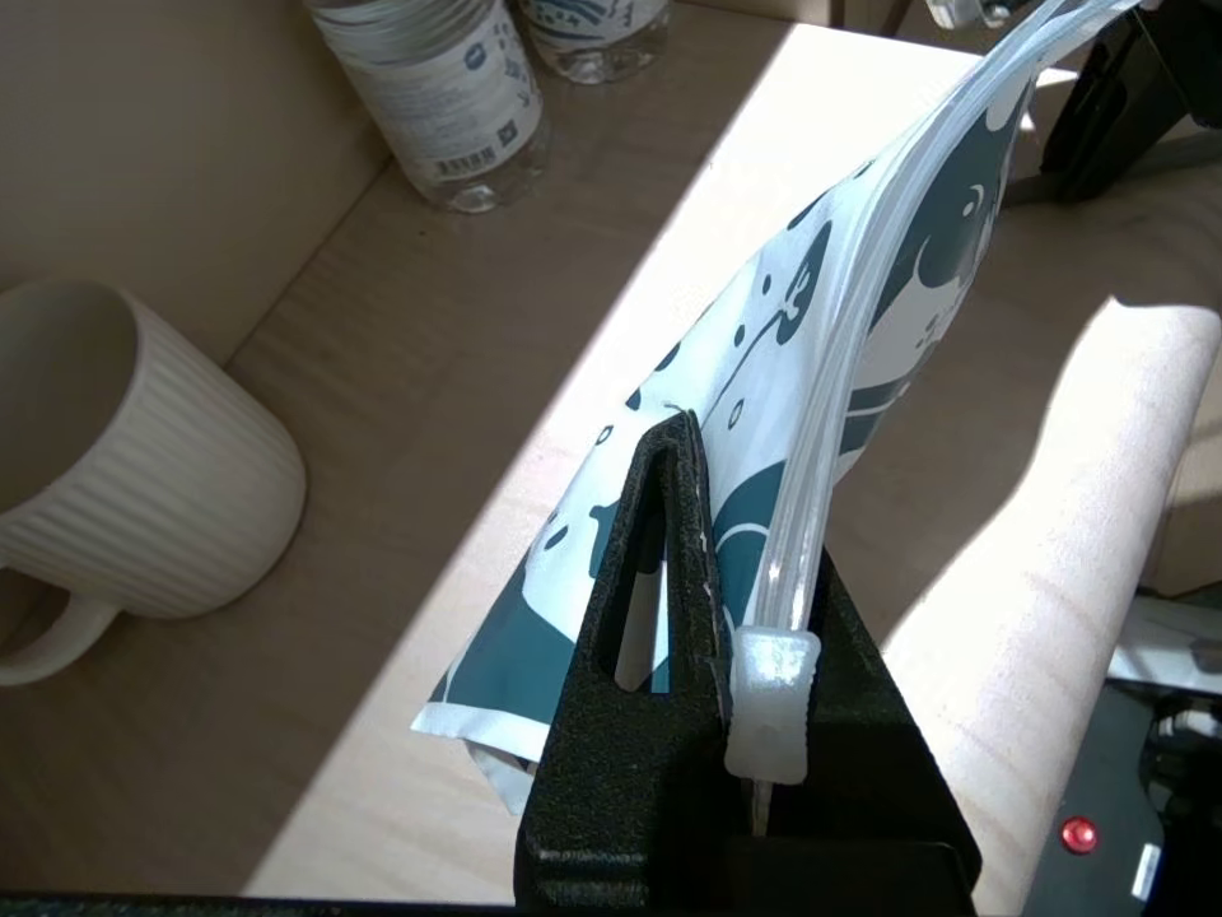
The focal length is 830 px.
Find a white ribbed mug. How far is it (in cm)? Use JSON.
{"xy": [94, 469], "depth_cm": 23.6}
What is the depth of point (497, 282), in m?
0.36
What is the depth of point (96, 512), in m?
0.24
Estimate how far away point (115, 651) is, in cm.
31.5
